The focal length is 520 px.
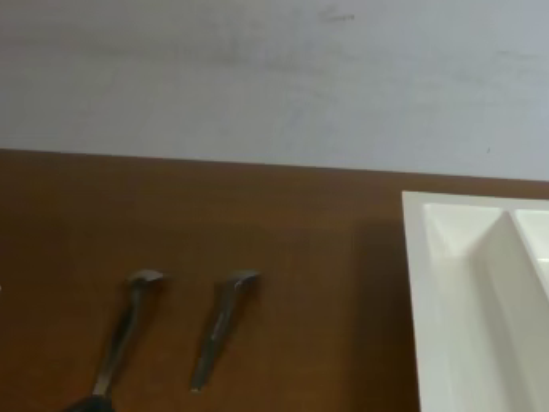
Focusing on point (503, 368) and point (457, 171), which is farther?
point (457, 171)

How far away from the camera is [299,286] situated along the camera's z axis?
41.8cm

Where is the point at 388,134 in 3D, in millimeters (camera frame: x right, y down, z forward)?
(134, -83, 600)

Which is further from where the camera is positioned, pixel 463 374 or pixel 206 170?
pixel 206 170

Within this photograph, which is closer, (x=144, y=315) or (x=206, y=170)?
(x=144, y=315)

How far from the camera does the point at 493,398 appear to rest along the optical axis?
31.2 centimetres

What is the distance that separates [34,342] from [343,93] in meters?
0.388

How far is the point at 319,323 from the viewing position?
376 millimetres

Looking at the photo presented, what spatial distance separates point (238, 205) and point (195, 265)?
0.372 feet

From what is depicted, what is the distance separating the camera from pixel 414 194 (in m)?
0.453

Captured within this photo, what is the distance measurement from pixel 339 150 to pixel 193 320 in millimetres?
306

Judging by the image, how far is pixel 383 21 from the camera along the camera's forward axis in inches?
21.65

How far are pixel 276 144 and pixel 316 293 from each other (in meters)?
0.261

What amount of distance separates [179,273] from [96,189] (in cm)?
19.5

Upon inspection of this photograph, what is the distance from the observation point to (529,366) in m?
0.318

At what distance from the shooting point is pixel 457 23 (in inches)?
21.12

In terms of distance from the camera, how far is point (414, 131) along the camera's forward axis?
0.593 m

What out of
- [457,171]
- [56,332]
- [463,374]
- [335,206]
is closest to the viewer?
[463,374]

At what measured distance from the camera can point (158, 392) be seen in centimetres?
32.9

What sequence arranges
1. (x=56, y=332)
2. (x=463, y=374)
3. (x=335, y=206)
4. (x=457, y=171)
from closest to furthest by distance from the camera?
(x=463, y=374), (x=56, y=332), (x=335, y=206), (x=457, y=171)

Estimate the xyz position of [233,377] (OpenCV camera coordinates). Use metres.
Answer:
(-0.025, 0.110, 0.335)

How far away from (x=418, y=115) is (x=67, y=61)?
39.4cm

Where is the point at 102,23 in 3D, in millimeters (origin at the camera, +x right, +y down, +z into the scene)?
(-177, -193, 603)
